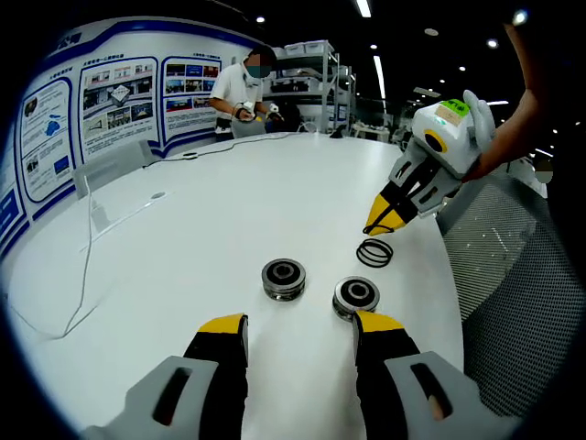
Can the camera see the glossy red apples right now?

No.

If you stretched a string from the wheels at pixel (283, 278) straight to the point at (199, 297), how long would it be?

About 0.09 meters.

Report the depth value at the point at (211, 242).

About 0.24 meters.

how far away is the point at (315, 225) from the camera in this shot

About 0.28 meters.

